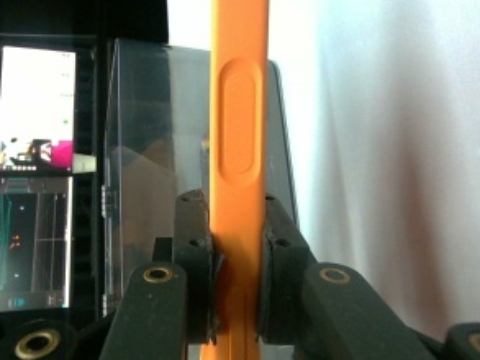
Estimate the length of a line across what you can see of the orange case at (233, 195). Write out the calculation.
True size ~ 1.3 cm
Endpoints: (210, 195), (264, 196)
Size in pixels = sqrt((264 - 210)**2 + (196 - 195)**2) = 54 px
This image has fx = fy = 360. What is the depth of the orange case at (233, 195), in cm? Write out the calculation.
Depth = focal length * true size / size in pixels = 360 * 1.3 / 54 = 8.7 cm
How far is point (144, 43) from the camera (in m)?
0.199
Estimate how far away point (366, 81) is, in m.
0.154
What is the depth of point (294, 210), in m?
0.207
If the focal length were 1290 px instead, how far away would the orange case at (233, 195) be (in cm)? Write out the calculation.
Depth = focal length * true size / size in pixels = 1290 * 1.3 / 54 = 31.1 cm
